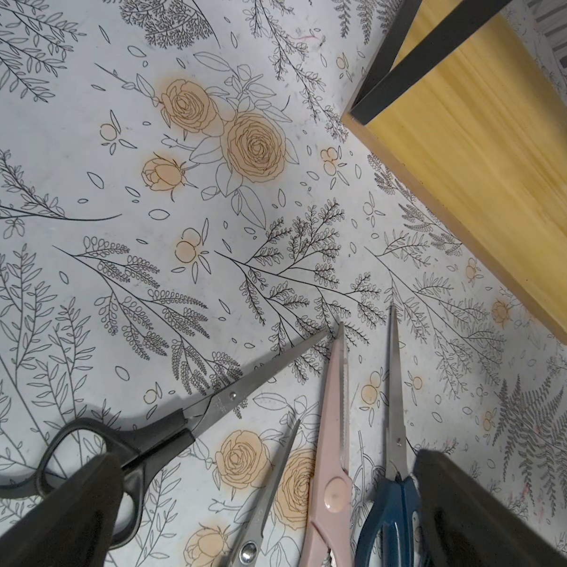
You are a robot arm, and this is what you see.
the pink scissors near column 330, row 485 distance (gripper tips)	0.10 m
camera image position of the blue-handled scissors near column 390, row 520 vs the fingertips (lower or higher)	lower
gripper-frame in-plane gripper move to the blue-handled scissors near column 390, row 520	0.07 m to the right / 0.11 m down
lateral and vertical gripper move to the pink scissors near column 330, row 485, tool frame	0.04 m to the right / 0.08 m down
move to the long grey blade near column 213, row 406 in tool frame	0.02 m to the left / 0.03 m down / 0.05 m forward
